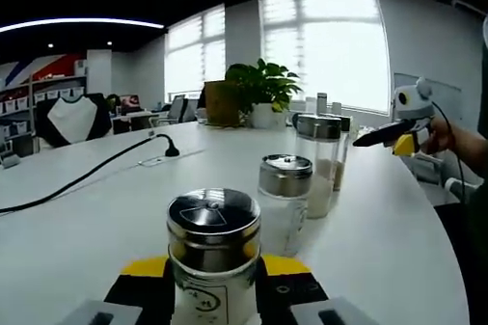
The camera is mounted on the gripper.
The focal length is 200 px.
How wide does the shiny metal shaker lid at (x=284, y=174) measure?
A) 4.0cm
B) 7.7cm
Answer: A
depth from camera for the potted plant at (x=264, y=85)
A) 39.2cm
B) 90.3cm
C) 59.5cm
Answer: B
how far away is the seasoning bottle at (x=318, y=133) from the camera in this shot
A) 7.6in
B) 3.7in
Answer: A
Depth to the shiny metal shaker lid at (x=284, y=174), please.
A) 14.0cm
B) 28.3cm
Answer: A
